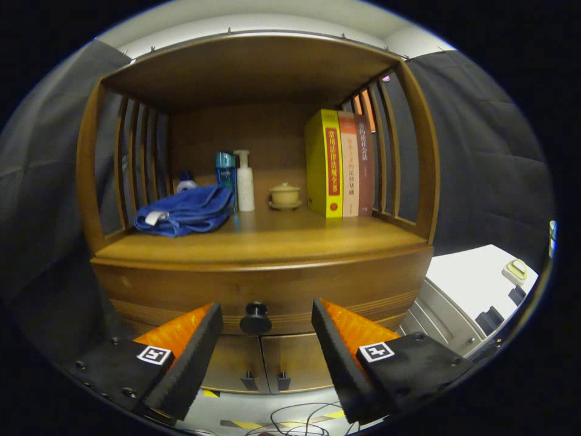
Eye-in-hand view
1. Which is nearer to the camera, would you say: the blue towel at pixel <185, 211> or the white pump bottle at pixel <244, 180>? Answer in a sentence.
In this photo, of the blue towel at pixel <185, 211> and the white pump bottle at pixel <244, 180>, the one closer to the camera is the blue towel.
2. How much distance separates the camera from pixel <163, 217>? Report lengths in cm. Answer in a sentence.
The range from the camera to pixel <163, 217> is 30.4 cm.
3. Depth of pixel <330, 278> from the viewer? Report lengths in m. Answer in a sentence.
Pixel <330, 278> sits 0.234 m from the camera.
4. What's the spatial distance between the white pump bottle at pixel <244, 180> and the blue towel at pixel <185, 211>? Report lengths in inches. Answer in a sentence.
The white pump bottle at pixel <244, 180> and the blue towel at pixel <185, 211> are 8.9 in apart.
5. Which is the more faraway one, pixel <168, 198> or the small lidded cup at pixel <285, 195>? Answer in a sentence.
Of pixel <168, 198> and the small lidded cup at pixel <285, 195>, the one farther from the camera is the small lidded cup at pixel <285, 195>.
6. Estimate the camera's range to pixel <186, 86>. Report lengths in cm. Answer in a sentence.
Seen from the camera, pixel <186, 86> lies at a depth of 32.1 cm.
